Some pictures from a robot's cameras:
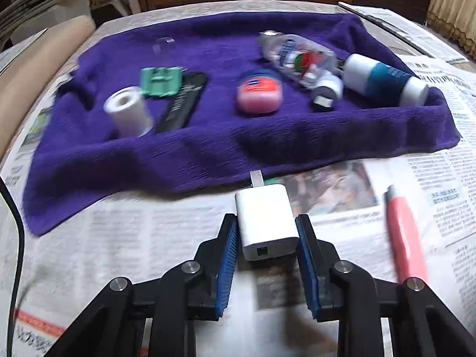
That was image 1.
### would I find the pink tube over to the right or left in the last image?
right

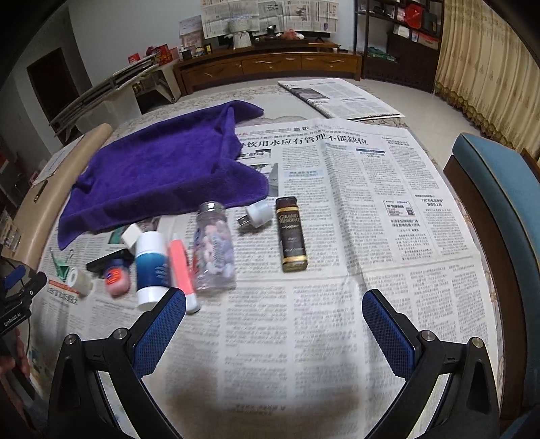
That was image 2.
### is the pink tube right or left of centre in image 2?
left

